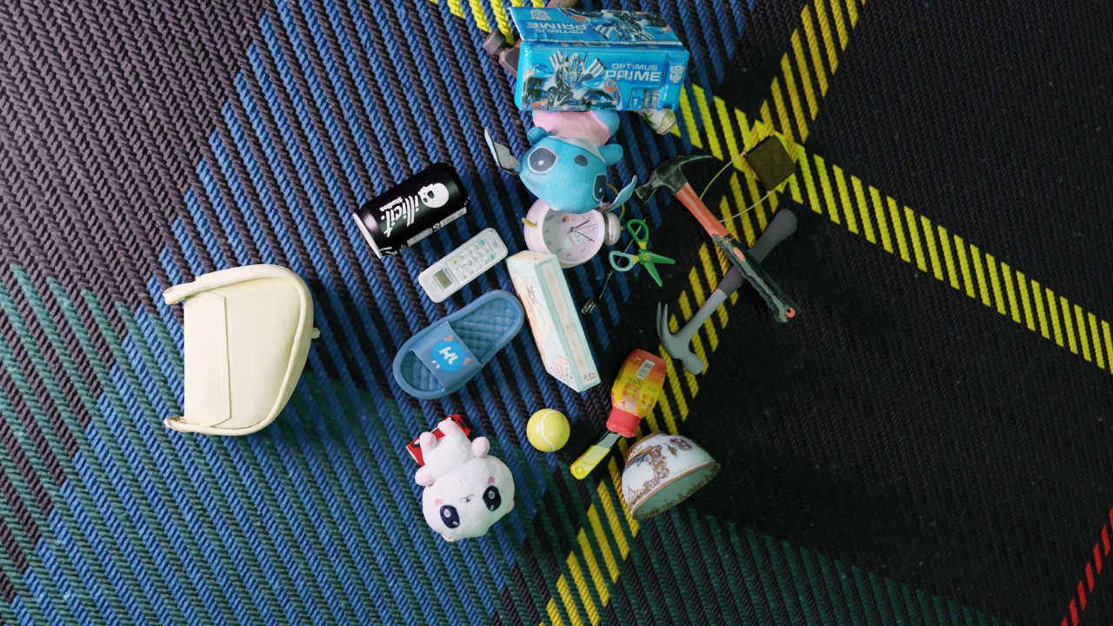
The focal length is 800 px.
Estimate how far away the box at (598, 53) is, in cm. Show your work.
Opposite edges: (519, 58), (689, 58)
Real size: about 24.1 cm
Size in the image = 689 - 519 = 170 px
Distance from the camera = focal length * real size / size in the image = 800 * 24.1 / 170 = 113.4 cm
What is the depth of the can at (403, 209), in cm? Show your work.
Opposite edges: (364, 237), (462, 182)
Real size: about 15.4 cm
Size in the image = sqrt((462 - 364)^2 + (237 - 182)^2) = 112 px
Distance from the camera = focal length * real size / size in the image = 800 * 15.4 / 112 = 110.0 cm
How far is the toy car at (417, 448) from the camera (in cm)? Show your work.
Opposite edges: (411, 456), (465, 422)
Real size: about 9.5 cm
Size in the image = sqrt((465 - 411)^2 + (456 - 422)^2) = 64 px
Distance from the camera = focal length * real size / size in the image = 800 * 9.5 / 64 = 118.8 cm
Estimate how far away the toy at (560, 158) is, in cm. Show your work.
Opposite edges: (491, 153), (623, 153)
Real size: about 18.4 cm
Size in the image = 623 - 491 = 132 px
Distance from the camera = focal length * real size / size in the image = 800 * 18.4 / 132 = 111.5 cm
